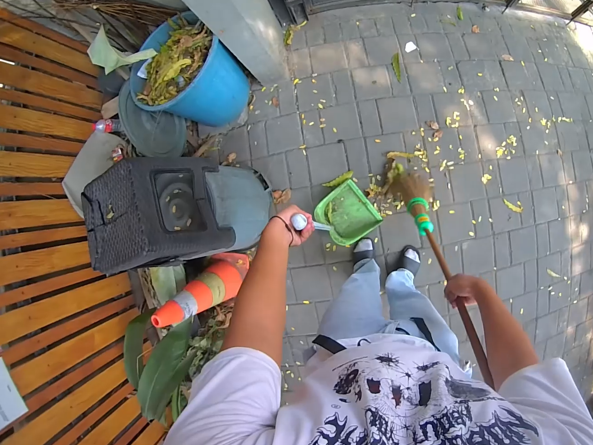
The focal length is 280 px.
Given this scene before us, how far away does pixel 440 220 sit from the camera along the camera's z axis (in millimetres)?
1322

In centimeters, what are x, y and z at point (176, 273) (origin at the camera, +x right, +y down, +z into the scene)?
(-58.8, 24.2, 125.0)

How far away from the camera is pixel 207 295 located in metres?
1.262

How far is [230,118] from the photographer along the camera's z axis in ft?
4.774

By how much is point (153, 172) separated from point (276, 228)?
1.450ft

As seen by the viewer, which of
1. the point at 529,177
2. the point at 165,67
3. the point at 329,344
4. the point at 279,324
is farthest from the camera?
the point at 529,177

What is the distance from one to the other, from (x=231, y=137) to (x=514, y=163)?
165.1 centimetres

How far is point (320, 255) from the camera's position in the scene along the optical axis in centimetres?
148.8

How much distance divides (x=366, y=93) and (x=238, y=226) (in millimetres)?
959

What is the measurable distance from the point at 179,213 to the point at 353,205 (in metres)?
0.850

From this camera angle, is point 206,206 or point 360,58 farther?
point 360,58

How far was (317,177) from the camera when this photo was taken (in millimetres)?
1444

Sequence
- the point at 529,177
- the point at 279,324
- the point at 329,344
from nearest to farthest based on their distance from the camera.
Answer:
1. the point at 279,324
2. the point at 329,344
3. the point at 529,177

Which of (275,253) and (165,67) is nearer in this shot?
(275,253)

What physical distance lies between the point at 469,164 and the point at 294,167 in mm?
950

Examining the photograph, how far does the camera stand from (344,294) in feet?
2.732

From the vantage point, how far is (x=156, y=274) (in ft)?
3.852

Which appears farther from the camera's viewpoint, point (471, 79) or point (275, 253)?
point (471, 79)

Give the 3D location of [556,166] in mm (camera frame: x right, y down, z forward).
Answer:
(1537, -339, 1109)

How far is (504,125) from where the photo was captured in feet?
3.891

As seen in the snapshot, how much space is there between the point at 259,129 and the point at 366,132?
1.967ft

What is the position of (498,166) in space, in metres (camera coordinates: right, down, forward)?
(1.094, -0.311, 1.224)

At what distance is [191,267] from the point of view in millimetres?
1686
